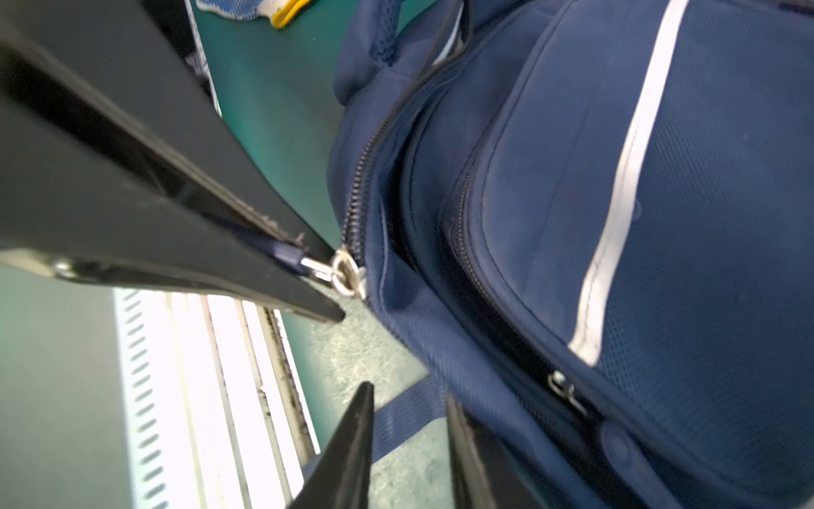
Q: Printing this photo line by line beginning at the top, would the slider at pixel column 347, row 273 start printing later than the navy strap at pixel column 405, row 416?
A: No.
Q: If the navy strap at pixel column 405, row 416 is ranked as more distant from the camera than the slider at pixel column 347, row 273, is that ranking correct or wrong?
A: Correct.
